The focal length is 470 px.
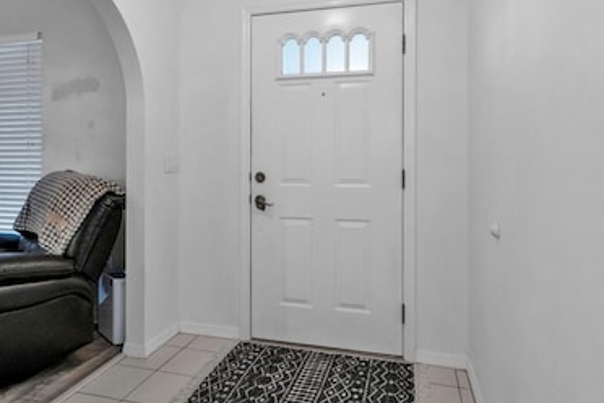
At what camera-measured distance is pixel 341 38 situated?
2847mm

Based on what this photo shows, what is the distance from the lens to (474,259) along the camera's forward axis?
255cm

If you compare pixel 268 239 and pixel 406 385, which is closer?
pixel 406 385

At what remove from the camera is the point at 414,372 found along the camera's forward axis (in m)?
2.75

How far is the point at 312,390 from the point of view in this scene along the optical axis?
2.48 m

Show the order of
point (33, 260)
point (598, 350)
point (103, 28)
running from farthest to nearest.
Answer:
point (103, 28) > point (33, 260) > point (598, 350)

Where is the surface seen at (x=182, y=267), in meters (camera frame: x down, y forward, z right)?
(0.44, 3.17, -0.82)

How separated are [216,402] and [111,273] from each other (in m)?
1.23

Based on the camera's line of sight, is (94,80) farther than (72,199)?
Yes

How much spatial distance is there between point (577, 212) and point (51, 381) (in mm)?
2569

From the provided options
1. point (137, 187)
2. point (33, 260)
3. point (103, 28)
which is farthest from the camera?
point (103, 28)

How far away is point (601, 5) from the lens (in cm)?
91

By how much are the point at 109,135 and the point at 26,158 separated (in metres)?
0.76

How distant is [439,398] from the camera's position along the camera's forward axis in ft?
8.11

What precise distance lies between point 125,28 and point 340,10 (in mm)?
1290

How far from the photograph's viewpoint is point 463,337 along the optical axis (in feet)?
9.33

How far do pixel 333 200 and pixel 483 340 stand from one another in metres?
1.12

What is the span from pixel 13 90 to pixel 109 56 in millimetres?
882

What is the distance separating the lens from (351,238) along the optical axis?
2.95 metres

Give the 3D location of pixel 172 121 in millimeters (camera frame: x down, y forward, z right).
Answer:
(-540, 3007, -864)

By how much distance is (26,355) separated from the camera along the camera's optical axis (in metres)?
2.31

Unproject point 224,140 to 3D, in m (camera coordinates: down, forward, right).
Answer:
(-0.41, 3.05, -0.52)

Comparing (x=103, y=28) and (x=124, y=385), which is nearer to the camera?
(x=124, y=385)
